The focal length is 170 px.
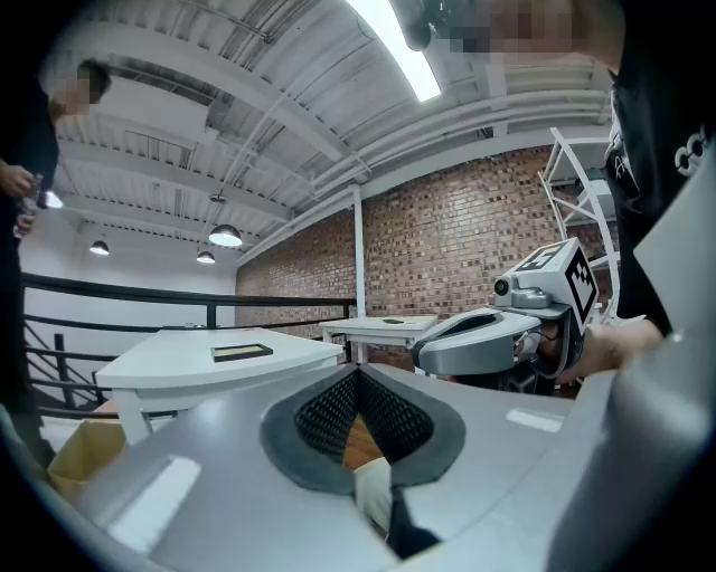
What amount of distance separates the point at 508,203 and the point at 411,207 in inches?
43.76

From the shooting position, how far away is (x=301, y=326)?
9.611ft

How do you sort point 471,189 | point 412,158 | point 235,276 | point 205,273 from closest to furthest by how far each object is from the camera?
point 471,189, point 412,158, point 205,273, point 235,276

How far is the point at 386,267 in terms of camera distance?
6.768 feet

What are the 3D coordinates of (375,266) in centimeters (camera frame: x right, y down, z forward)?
(22.2, -21.5, 215.7)

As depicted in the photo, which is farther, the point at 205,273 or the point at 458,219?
the point at 205,273

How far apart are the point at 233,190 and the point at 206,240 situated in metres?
3.230

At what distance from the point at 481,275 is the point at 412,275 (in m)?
0.736

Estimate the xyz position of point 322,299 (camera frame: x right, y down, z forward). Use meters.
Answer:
(-0.380, 0.182, 1.784)

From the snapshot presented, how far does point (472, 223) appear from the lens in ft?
5.037

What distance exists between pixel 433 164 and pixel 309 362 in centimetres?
245.9

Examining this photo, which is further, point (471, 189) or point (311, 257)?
point (311, 257)

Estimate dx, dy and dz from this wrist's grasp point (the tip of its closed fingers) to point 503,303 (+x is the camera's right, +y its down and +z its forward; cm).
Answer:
(13.9, -3.3, 2.9)

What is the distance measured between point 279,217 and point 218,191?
1.277 m

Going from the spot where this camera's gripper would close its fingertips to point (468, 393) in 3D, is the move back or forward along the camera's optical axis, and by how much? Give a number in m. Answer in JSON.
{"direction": "back", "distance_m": 0.056}

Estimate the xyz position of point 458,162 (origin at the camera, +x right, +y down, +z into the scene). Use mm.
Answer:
(1214, -1470, 1614)

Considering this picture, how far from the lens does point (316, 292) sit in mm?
2801

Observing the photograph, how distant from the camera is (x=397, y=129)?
1696mm

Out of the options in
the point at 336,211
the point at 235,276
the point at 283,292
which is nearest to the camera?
the point at 336,211

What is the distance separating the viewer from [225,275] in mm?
4986

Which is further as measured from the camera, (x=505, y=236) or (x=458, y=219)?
(x=458, y=219)

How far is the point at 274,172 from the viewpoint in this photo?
2164 mm

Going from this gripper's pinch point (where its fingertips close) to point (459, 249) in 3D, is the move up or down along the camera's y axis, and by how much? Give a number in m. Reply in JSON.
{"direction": "up", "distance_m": 0.406}

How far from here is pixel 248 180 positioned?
2.375m

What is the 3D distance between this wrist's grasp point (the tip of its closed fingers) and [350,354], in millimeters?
2124

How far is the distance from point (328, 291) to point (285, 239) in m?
1.877

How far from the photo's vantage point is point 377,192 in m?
2.232
